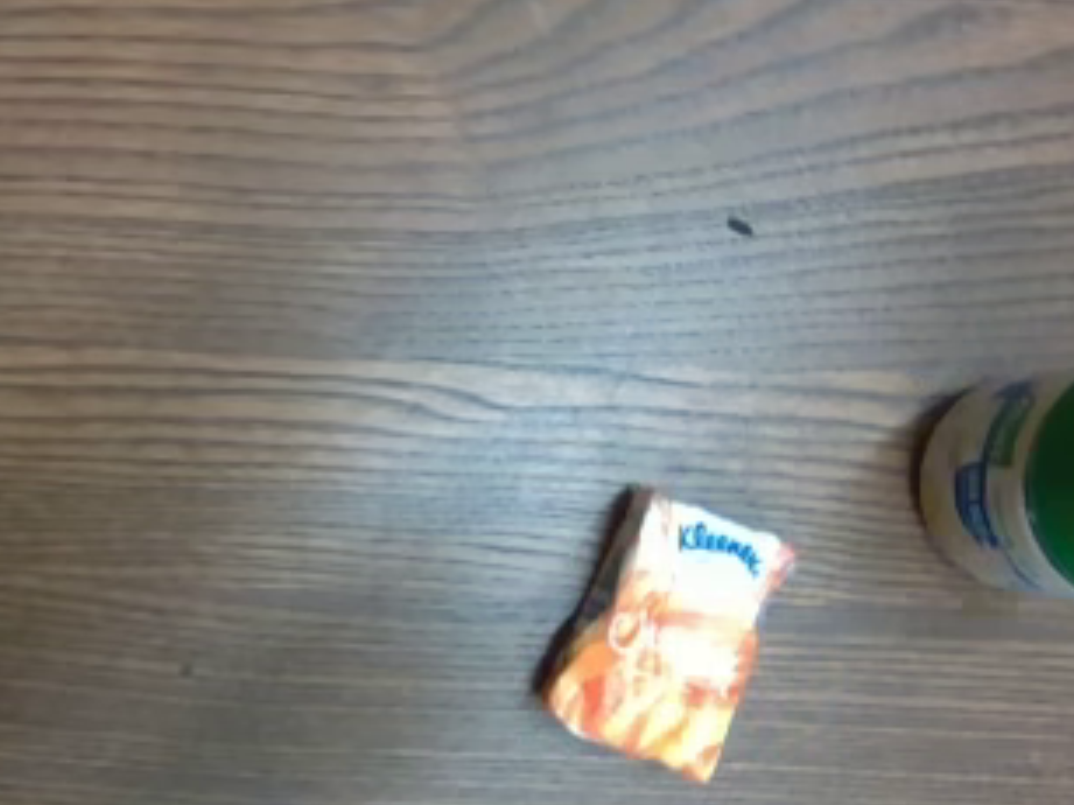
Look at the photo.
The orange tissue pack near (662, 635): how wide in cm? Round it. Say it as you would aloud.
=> Five centimetres.
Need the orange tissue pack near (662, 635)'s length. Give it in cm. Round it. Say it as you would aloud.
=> Seven centimetres.
